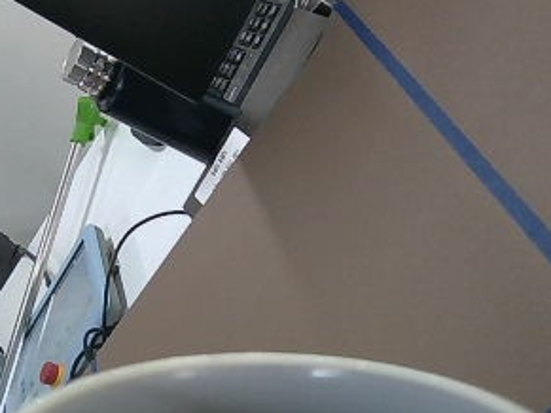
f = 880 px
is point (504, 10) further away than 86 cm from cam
no
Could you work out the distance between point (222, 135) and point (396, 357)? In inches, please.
18.3 in
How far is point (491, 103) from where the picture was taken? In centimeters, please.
51.2 cm
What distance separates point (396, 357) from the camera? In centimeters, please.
48.6 cm
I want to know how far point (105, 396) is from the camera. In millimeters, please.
146 mm
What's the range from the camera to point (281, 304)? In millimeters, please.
601 mm
